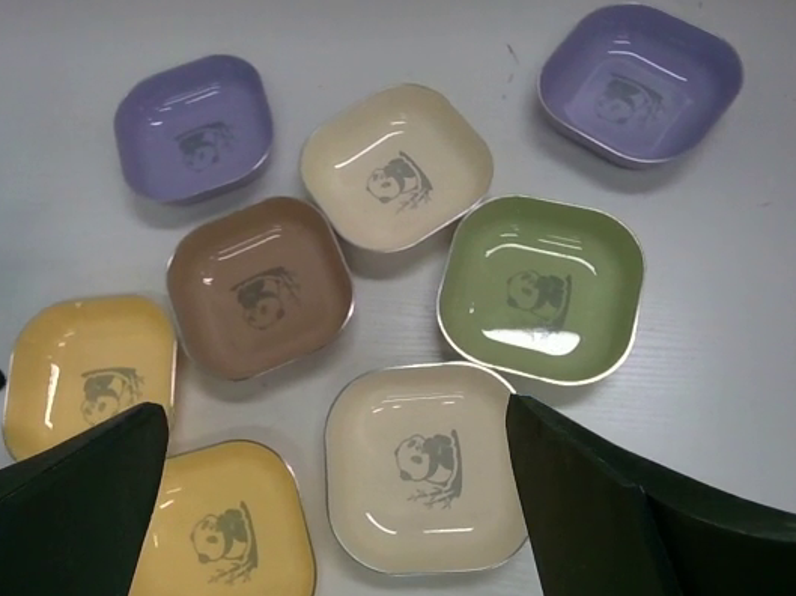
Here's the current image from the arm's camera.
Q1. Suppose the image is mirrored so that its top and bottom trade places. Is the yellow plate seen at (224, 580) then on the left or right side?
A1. Left.

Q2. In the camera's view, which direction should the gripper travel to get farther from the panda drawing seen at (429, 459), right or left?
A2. Left.

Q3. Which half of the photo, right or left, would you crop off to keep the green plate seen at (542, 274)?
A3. Left.

